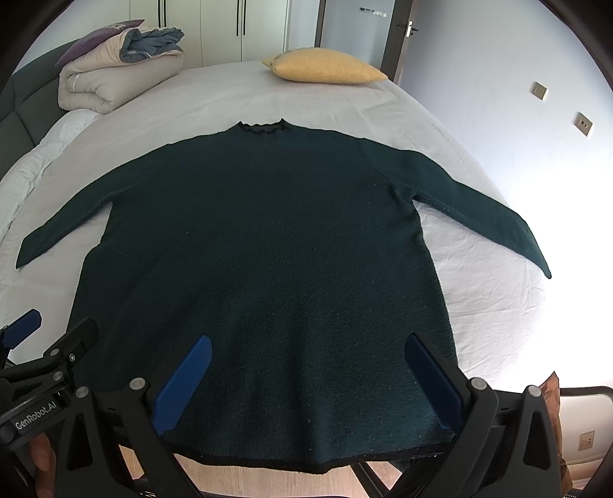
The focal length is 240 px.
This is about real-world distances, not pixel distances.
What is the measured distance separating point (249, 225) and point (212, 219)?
0.05 meters

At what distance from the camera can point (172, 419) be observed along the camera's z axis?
6.1 centimetres

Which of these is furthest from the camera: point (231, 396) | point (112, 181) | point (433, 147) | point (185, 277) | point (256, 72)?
point (256, 72)

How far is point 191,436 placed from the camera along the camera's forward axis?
13.6 cm

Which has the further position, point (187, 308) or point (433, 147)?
point (433, 147)

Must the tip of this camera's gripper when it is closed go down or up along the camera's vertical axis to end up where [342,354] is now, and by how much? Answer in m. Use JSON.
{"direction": "down", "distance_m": 0.039}

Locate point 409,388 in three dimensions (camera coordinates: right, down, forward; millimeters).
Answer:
(88, 107, 170)

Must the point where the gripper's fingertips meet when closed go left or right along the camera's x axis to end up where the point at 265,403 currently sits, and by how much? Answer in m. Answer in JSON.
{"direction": "left", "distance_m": 0.034}

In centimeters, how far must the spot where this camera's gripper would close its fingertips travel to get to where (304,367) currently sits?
6.9

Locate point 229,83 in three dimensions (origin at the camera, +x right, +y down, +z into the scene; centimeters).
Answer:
(-28.3, -65.4, 63.4)

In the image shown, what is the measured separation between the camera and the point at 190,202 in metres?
0.27

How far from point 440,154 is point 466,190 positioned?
0.406ft

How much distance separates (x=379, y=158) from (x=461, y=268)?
0.22 metres

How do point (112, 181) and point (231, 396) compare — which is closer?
point (231, 396)

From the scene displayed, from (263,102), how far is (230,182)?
14.58 inches

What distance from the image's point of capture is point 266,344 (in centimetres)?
18.8

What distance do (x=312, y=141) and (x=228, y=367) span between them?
35.5cm

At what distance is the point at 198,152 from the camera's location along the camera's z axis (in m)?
0.34

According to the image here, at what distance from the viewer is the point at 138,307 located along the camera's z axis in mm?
192

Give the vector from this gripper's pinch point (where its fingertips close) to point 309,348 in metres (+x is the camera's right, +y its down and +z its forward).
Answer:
(0.001, 0.034, 0.059)

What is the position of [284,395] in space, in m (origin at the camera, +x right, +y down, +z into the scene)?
(-0.018, 0.104, 0.166)

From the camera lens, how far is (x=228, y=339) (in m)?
0.19

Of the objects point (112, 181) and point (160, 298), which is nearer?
point (160, 298)

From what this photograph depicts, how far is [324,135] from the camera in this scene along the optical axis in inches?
14.84

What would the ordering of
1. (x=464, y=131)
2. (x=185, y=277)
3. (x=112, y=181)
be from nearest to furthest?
(x=185, y=277)
(x=112, y=181)
(x=464, y=131)

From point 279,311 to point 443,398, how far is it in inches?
6.20

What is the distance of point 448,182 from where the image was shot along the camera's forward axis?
32.6cm
